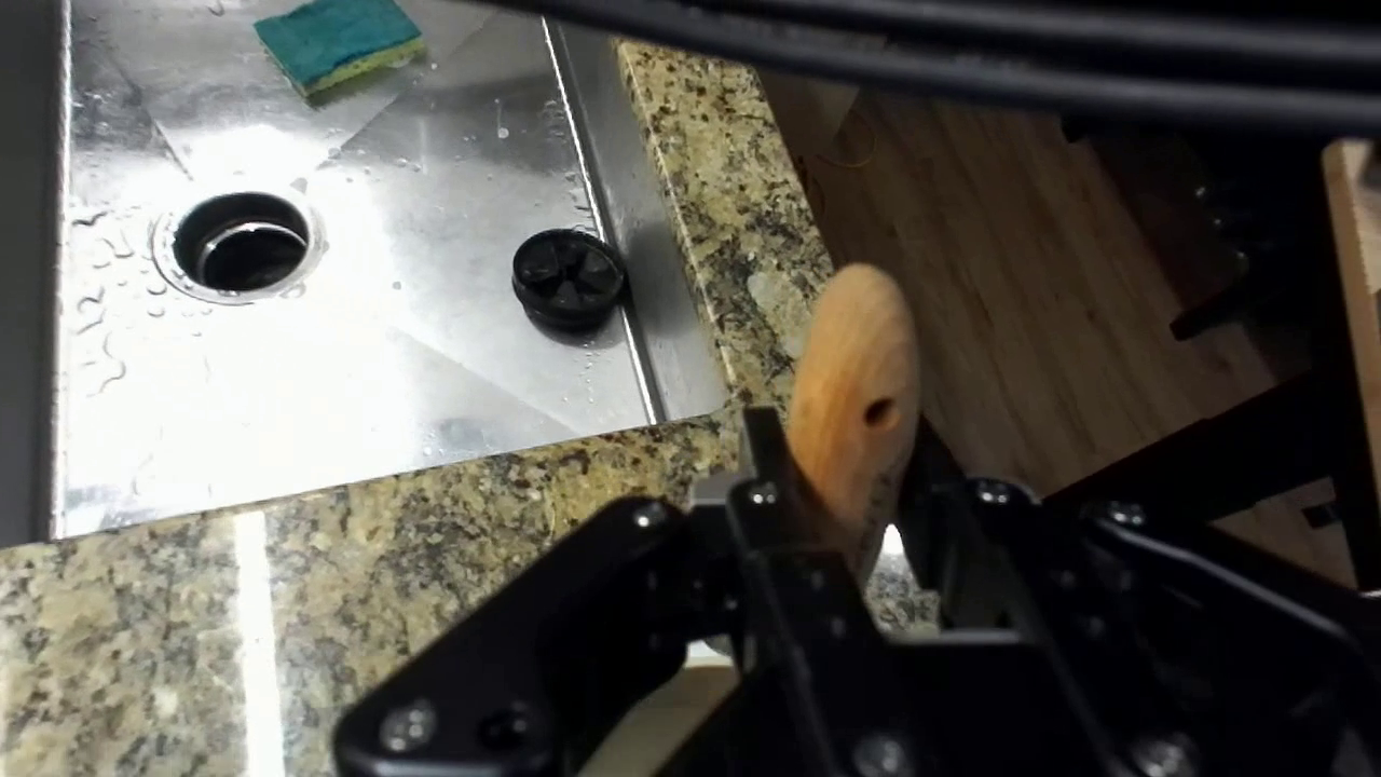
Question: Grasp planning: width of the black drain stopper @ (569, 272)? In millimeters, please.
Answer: 86 millimeters

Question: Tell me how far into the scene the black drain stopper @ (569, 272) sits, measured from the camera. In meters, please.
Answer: 0.608 meters

